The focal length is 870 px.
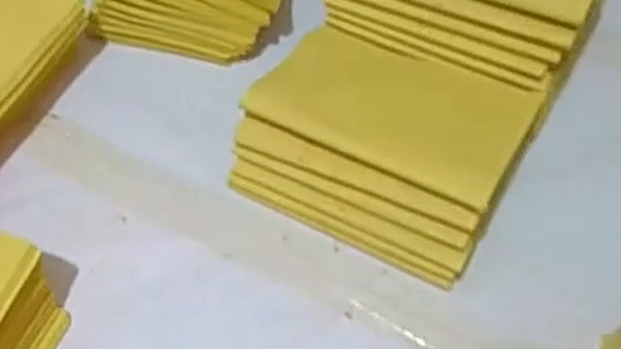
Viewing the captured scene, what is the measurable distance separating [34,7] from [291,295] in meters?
0.265

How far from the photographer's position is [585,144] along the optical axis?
0.637m

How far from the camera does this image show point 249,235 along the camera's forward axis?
0.588 m

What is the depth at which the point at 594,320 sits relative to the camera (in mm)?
581

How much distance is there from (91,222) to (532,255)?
0.966ft

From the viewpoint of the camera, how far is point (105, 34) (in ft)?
2.162

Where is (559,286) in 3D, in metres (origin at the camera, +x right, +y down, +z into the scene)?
(0.155, 0.070, 0.593)

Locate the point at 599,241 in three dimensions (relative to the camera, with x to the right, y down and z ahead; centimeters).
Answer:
(18.5, 4.2, 60.6)

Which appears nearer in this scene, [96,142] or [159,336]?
[159,336]

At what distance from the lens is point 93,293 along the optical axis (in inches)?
22.22

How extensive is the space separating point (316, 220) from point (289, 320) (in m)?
0.066

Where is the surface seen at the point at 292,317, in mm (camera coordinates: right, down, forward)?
(-13, 91, 570)

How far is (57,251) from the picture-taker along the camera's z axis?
573mm

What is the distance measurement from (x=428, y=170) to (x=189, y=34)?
213 millimetres

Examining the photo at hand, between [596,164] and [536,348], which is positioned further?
[596,164]

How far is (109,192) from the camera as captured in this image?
59.8cm

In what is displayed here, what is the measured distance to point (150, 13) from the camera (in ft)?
2.018

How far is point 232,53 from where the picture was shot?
64.4cm

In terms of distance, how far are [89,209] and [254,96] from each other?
142mm

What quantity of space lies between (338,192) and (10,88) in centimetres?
23.0

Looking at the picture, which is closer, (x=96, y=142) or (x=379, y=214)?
(x=379, y=214)
